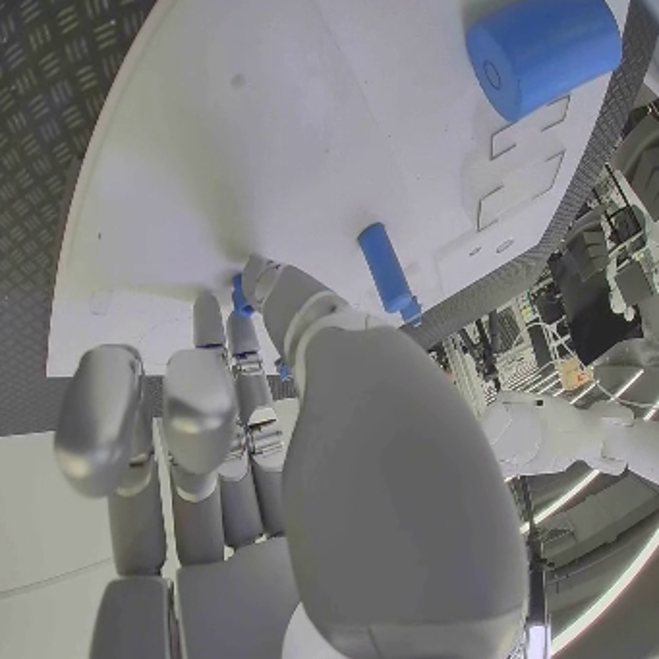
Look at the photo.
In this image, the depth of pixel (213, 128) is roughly 7.1 centimetres.
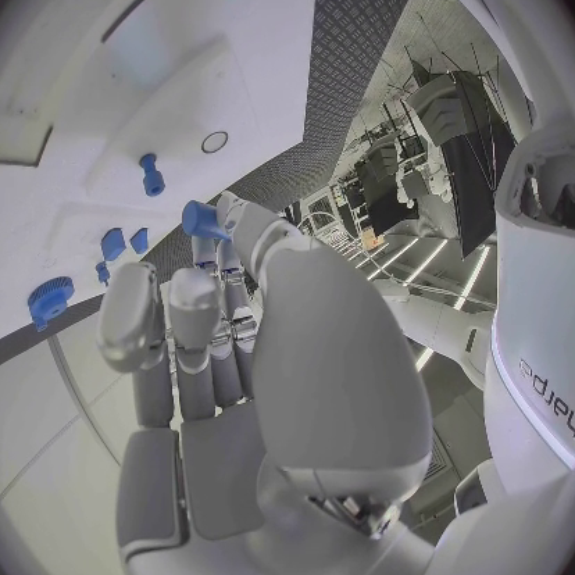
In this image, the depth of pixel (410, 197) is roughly 183.9 centimetres.
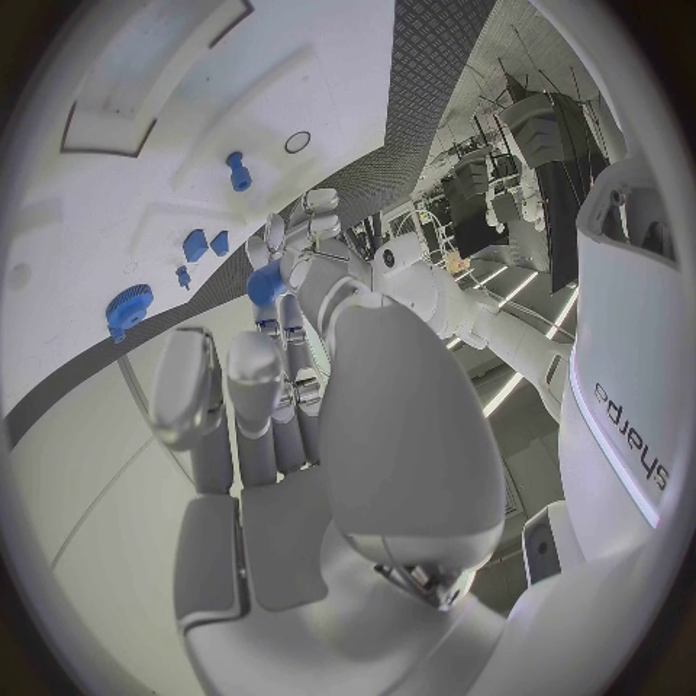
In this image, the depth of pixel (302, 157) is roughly 14.1 centimetres.
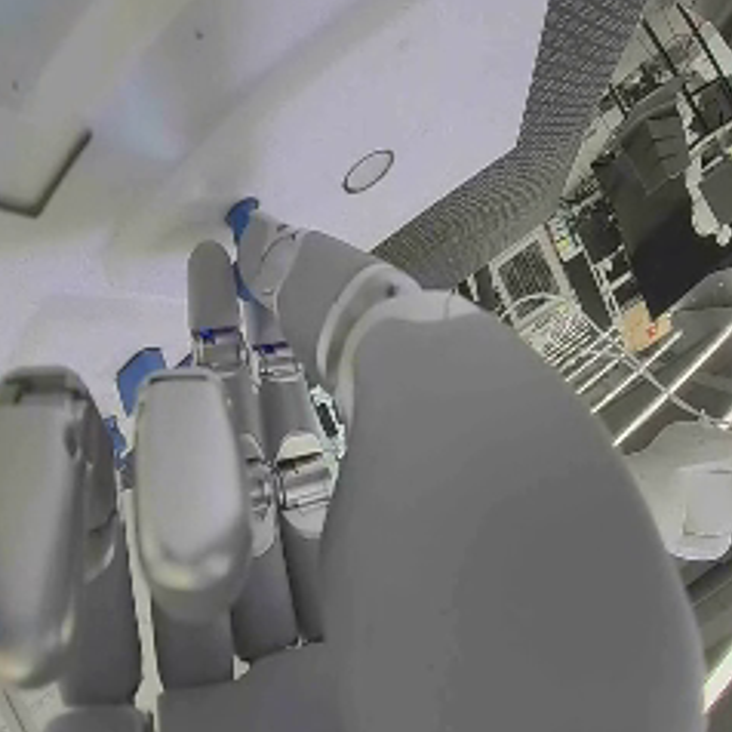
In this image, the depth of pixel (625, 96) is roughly 162.7 centimetres.
